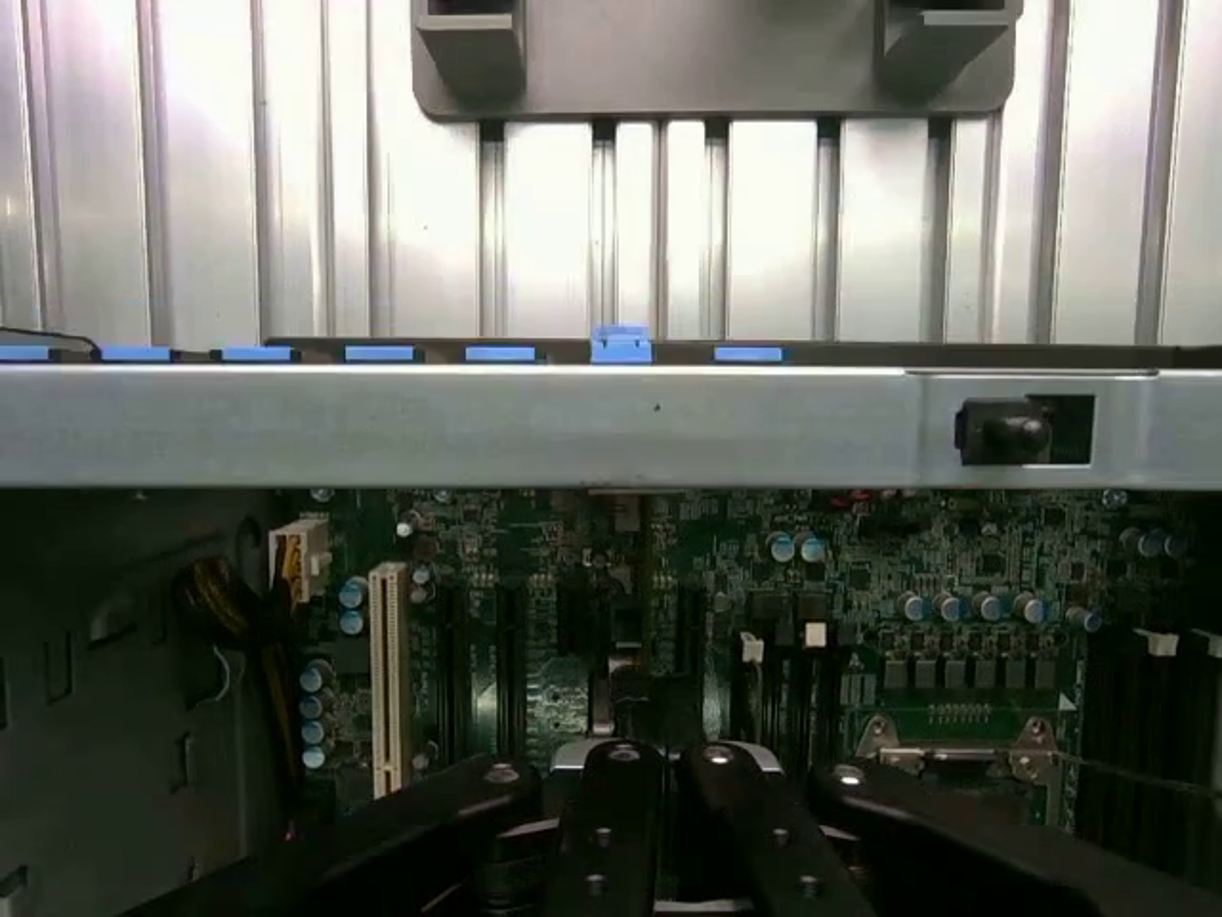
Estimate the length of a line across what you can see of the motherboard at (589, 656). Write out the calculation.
Physical size ≈ 27.3 cm
Edges: (299, 655), (1086, 660)
Size in pixels = sqrt((1086 - 299)^2 + (660 - 655)^2) = 787 px
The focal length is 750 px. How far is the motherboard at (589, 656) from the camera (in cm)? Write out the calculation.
Depth = focal length * physical size / size in pixels = 750 * 27.3 / 787 = 26.0 cm
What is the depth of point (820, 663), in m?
0.255
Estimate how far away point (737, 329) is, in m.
0.266
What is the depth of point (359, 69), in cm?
25.7
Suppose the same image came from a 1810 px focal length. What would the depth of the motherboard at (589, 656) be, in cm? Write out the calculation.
Depth = focal length * physical size / size in pixels = 1810 * 27.3 / 787 = 62.8 cm
